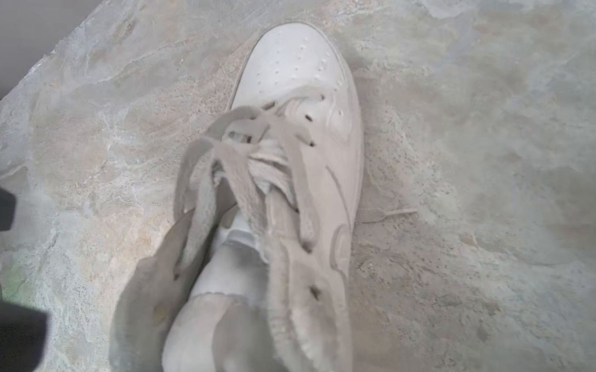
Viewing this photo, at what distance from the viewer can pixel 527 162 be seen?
0.582ft

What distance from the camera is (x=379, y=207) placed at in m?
0.191

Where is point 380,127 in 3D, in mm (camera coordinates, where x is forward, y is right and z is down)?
(215, 55, -35)

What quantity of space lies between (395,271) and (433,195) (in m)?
0.049

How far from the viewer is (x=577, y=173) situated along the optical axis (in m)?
0.169

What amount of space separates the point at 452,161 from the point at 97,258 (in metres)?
0.270

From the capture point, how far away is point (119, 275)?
0.218m

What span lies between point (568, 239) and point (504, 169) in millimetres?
44

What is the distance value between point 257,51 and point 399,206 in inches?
5.93

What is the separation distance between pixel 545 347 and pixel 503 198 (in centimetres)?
7.1

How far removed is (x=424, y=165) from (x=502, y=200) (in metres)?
0.044

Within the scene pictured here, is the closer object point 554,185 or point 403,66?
point 554,185

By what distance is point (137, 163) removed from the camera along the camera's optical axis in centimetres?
26.2

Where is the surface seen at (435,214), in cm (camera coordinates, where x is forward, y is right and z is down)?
(18.1, 7.9, 1.7)

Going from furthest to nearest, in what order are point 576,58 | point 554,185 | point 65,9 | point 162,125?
point 65,9
point 162,125
point 576,58
point 554,185

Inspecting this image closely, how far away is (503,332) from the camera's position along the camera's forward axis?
14.7 cm

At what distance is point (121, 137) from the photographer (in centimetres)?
28.2

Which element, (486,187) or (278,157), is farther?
(486,187)

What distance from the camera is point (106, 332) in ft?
0.655

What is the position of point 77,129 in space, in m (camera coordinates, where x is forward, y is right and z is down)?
(0.305, -0.231, -0.055)

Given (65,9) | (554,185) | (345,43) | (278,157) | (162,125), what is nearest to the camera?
(278,157)

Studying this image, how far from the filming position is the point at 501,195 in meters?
0.174
